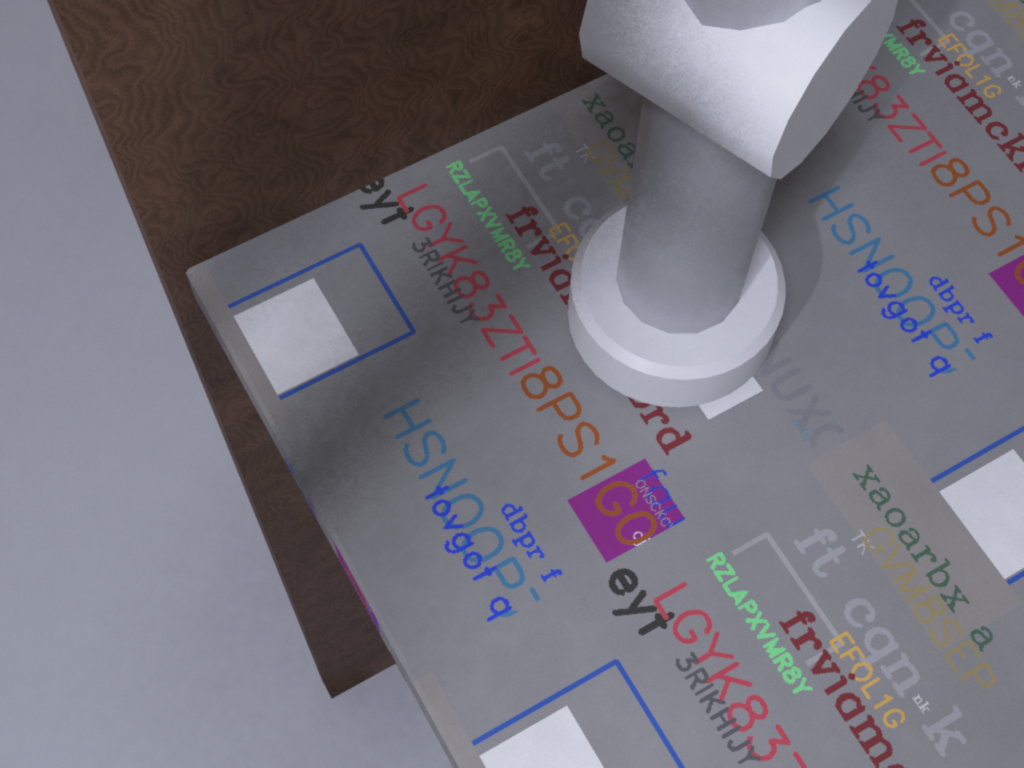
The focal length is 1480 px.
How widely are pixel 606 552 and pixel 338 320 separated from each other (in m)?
0.158

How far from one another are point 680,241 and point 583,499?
12.6 centimetres

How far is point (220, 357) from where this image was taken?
746 millimetres

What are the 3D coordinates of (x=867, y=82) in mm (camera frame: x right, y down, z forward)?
(172, -146, 716)

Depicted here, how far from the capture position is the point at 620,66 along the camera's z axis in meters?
0.477

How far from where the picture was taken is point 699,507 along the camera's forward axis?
0.619m

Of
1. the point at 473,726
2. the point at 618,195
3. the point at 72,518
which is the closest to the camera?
the point at 473,726

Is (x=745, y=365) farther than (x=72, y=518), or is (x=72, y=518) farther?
(x=72, y=518)

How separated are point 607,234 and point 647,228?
3.03 inches

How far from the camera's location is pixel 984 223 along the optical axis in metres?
0.682

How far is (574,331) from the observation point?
64.1 centimetres

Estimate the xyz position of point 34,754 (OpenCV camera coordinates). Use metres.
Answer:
(-0.430, 0.333, 1.332)

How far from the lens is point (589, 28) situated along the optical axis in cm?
47.3

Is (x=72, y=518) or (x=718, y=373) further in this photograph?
(x=72, y=518)

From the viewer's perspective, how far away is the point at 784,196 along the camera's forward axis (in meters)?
0.687

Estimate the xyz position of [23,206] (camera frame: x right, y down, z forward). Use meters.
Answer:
(-0.523, -0.190, 1.584)

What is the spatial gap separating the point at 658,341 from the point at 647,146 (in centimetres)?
11.4

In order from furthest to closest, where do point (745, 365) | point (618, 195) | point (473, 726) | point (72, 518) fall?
point (72, 518) > point (618, 195) > point (745, 365) > point (473, 726)

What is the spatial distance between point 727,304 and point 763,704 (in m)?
0.160

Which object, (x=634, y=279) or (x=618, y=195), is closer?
(x=634, y=279)

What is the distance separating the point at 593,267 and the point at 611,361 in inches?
1.65

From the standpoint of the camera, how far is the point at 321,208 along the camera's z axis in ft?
2.233

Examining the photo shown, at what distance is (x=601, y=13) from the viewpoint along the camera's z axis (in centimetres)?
46.6
